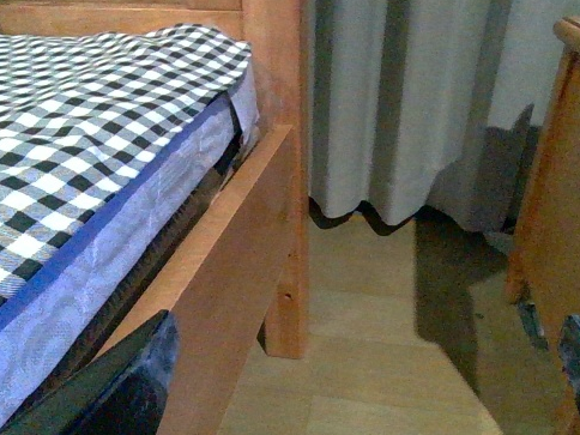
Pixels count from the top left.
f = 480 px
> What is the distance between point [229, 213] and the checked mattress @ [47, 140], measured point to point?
12.9 centimeters.
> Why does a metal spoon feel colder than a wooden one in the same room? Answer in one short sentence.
Metal conducts heat away from your hand faster than wood does.
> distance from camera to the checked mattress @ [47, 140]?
26.5 centimeters.
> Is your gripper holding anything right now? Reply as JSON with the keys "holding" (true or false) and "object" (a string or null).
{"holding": false, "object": null}
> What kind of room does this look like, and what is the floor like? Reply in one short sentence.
It looks like a bedroom with a pale tan floor.
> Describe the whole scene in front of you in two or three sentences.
On the left is a wooden bed frame with a mattress topped by black-and-white checked fabric with a blue edge. Grey curtains hang at the back, and a piece of wooden furniture stands on the right. Dark gripper fingers show at the lower edges of the view, and shadows fall across the open floor.
